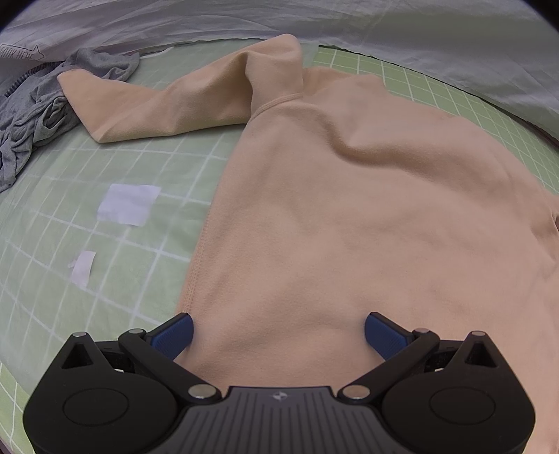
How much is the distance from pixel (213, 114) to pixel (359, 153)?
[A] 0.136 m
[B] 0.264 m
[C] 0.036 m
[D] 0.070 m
A
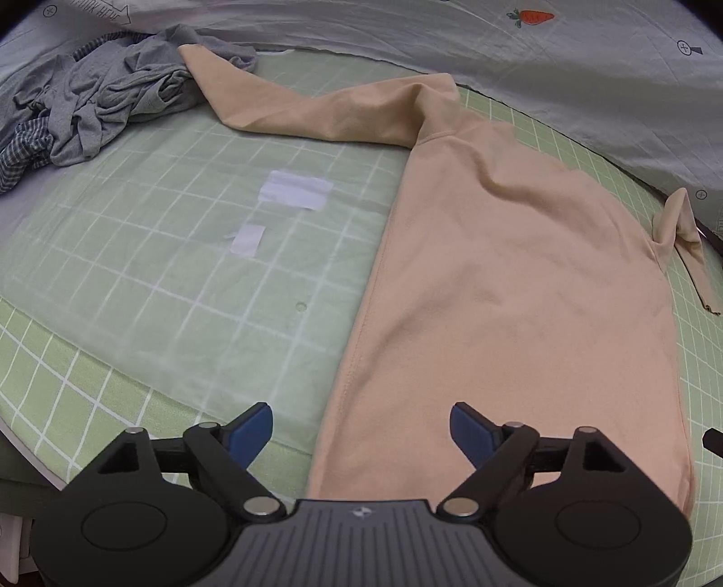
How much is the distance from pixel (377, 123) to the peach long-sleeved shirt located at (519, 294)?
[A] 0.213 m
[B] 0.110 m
A
